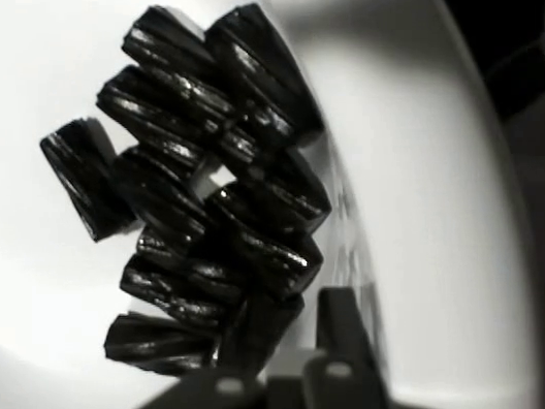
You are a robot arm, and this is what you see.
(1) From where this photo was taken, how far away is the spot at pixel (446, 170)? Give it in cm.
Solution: roughly 10.8 cm
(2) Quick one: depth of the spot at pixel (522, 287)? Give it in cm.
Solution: roughly 11.1 cm
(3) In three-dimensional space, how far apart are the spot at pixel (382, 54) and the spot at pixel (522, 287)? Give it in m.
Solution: roughly 0.039 m
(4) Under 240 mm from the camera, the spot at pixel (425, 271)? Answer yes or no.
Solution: yes
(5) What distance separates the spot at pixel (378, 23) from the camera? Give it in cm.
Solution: roughly 10.7 cm
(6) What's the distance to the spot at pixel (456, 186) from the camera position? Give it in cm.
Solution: roughly 10.8 cm
